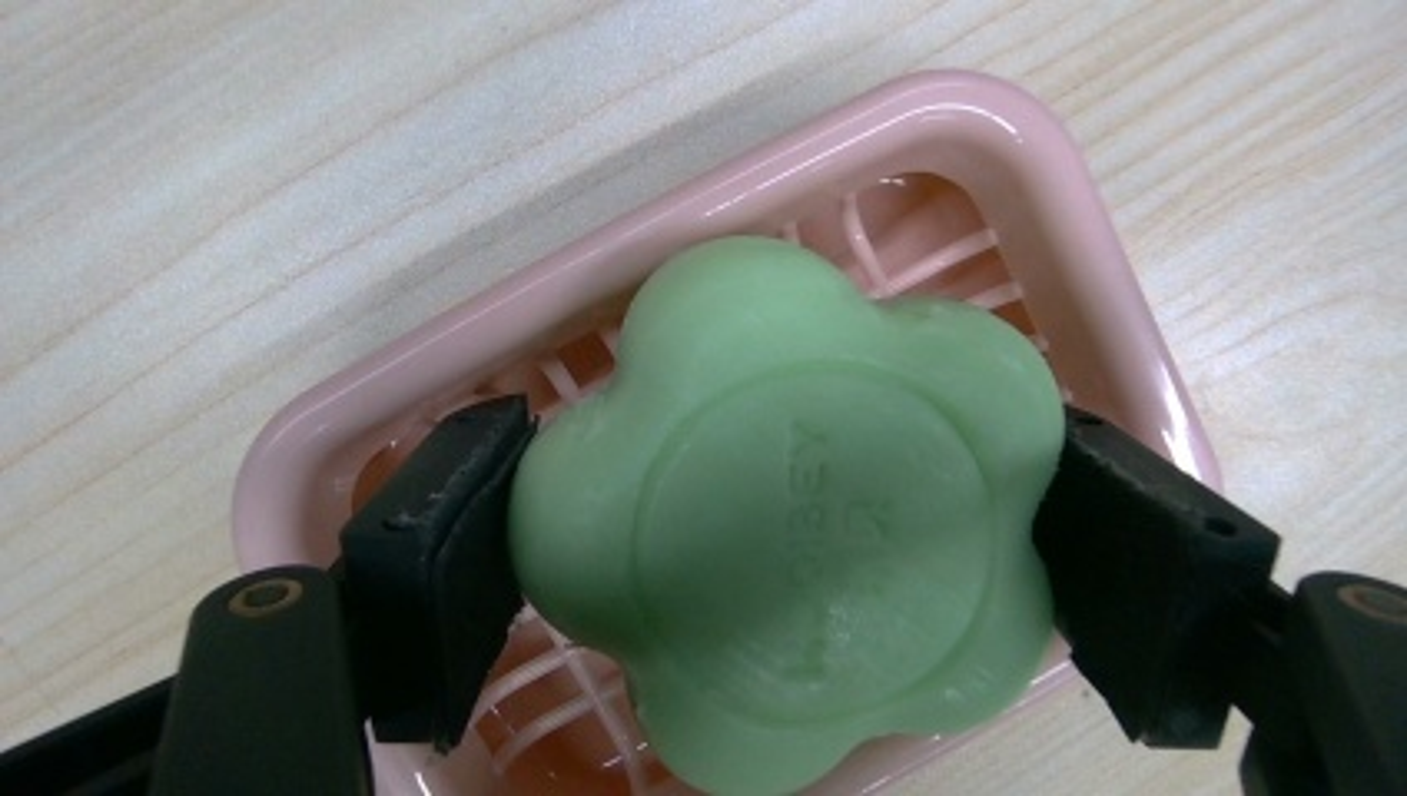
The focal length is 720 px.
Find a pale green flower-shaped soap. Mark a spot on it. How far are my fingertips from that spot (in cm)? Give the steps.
Where the fingertips would meet: pixel (765, 446), depth ≈ 11.4 cm
Pale green flower-shaped soap: pixel (774, 502), depth ≈ 7.0 cm
Forward = object depth - fingertip depth = 7.0 - 11.4 = -4.4 cm
Right of the fingertips ≈ -0.3 cm
Down from the fingertips ≈ 0.3 cm
Total distance = sqrt(forward^2 + right^2 + down^2) = sqrt((-4.4)^2 + (-0.3)^2 + 0.3^2) = 4.4 cm
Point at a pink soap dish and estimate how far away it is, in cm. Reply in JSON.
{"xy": [960, 170], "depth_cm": 10.3}
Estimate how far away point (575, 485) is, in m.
0.071
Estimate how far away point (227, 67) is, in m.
0.115
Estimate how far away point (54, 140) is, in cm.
11.5
